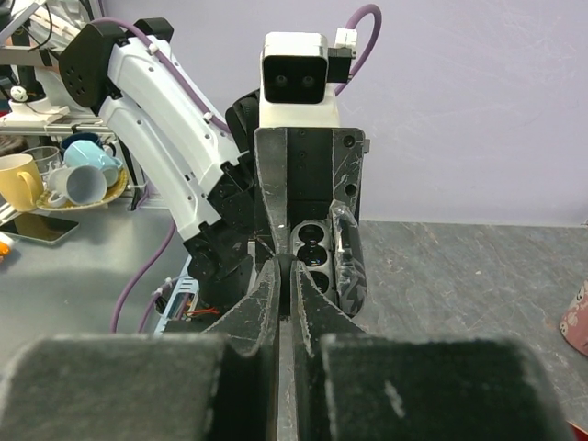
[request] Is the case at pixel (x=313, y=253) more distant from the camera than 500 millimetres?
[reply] no
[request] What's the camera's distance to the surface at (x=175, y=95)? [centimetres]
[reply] Close to 37.9 centimetres.
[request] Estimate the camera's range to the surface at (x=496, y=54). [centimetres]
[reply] Somewhere near 62.3 centimetres.
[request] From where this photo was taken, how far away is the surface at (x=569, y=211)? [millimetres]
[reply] 786 millimetres from the camera.
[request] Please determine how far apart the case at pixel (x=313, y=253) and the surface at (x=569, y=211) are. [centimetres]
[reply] Around 83.7 centimetres, point to point.
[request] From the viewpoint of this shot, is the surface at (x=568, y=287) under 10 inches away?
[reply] no
